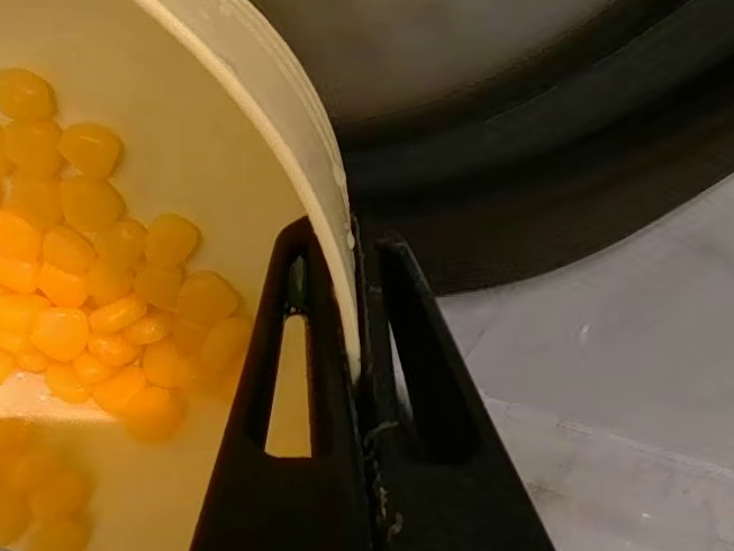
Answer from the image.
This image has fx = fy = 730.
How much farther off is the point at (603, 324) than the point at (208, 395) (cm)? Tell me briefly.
By about 18.8 cm.

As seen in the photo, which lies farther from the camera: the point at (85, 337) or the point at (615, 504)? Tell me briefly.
I'd go with the point at (615, 504).

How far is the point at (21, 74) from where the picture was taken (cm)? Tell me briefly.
It's roughly 16.4 cm from the lens.

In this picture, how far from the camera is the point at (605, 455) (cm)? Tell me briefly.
I'd estimate 41.2 cm.

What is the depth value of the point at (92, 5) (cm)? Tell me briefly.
I'd estimate 15.0 cm.

